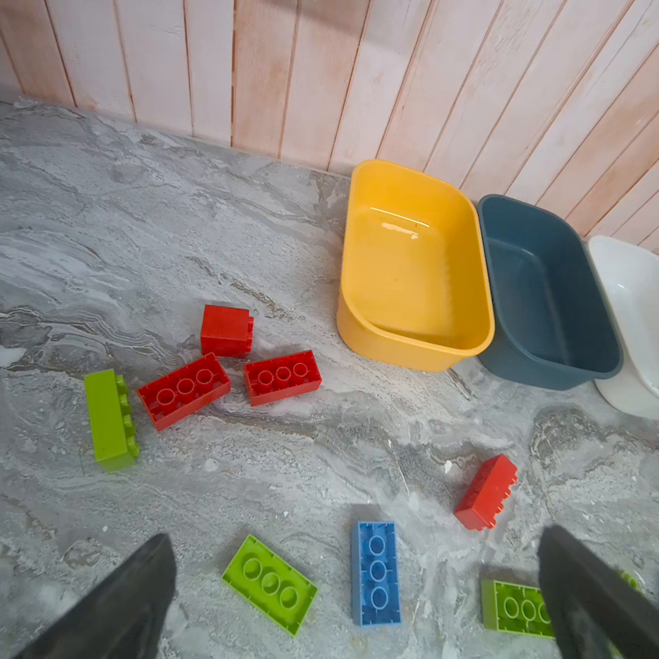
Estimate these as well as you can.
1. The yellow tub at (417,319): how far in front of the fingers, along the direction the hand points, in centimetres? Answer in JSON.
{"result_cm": 33.1}
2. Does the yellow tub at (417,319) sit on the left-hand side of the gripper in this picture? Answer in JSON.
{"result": false}
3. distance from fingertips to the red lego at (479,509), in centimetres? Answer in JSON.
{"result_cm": 25.9}
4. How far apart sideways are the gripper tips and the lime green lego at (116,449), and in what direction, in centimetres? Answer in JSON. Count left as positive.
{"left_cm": 16.7}
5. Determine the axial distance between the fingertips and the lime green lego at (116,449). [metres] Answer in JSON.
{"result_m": 0.133}
